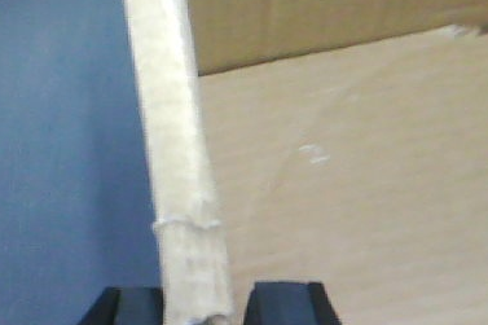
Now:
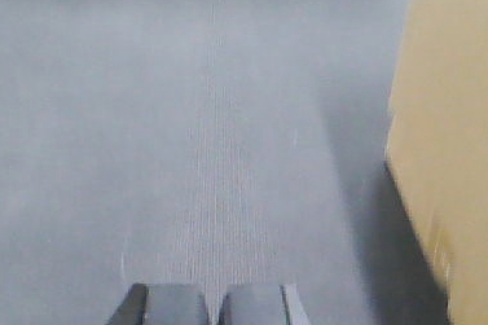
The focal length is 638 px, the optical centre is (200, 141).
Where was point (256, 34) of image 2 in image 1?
[110, 35]
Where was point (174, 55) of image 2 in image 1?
[23, 91]
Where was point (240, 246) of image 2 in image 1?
out of view
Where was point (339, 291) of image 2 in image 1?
out of view
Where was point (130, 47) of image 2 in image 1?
out of view
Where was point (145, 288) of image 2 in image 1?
on the gripper
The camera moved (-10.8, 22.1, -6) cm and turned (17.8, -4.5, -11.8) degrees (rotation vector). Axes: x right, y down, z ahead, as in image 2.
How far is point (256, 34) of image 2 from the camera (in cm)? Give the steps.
Same point in image 1: (110, 35)
Lens distortion: small
Corrected for the turn = (110, 35) rotated by (-17.8, 4.5, 11.8) degrees = (164, 223)
Shift in y = 223 - 34 = 189 px
Pixels from centre = 223 - 141 = 82 px
Depth = (focal length · move down - pixels from centre · move ahead) / shift = (638 · 22.1 - 82 · (-6)) / 189 = (14099.8 - (-492)) / 189 = 14591.8 / 189 = 77.2 cm
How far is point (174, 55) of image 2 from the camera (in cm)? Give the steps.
Same point in image 1: (23, 91)
Lens distortion: small
Corrected for the turn = (23, 91) rotated by (-17.8, 4.5, 11.8) degrees = (67, 259)
Shift in y = 259 - 55 = 204 px
Pixels from centre = 259 - 141 = 118 px
Depth = (focal length · move down - pixels from centre · move ahead) / shift = (638 · 22.1 - 118 · (-6)) / 204 = (14099.8 - (-708)) / 204 = 14807.8 / 204 = 72.6 cm
